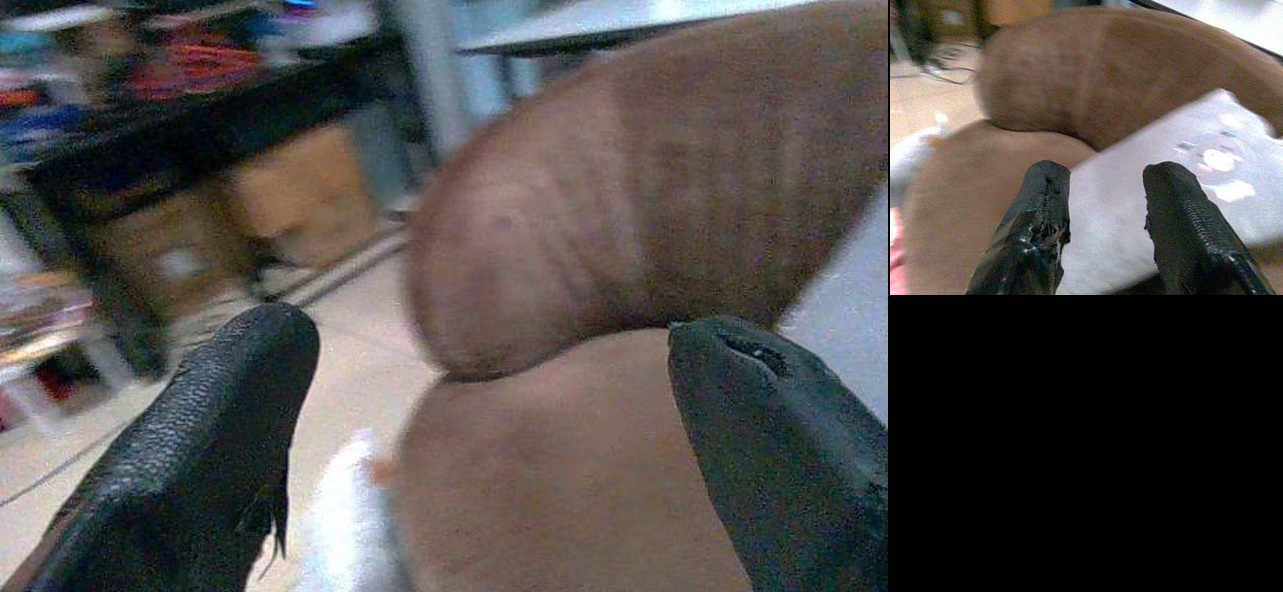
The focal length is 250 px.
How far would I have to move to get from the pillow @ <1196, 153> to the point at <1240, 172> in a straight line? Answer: Estimated: 5.4 cm.
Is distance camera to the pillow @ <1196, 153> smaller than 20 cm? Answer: Nope
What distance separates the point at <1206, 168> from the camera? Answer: Roughly 29.8 cm.
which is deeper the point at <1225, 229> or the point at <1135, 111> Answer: The point at <1135, 111> is further away.
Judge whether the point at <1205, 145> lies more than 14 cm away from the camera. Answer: Yep
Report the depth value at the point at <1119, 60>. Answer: Approximately 60.9 cm.
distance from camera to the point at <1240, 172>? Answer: That's 27.9 cm.
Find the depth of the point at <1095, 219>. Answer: The camera is 37.1 cm from the point at <1095, 219>.
